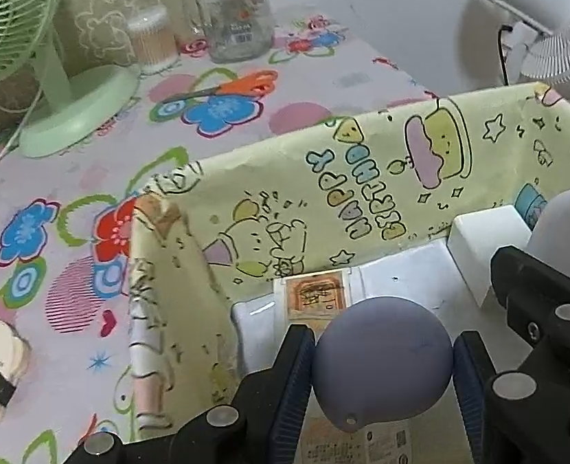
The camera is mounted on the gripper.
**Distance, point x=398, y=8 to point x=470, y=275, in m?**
My estimate is 0.573 m.

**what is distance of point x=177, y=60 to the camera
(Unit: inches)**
20.1 in or so.

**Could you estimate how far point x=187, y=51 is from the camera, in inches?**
The depth is 20.8 in.

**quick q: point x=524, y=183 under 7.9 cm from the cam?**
no

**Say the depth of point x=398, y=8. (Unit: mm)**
It's roughly 610 mm from the lens.

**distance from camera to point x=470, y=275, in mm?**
About 201 mm from the camera.

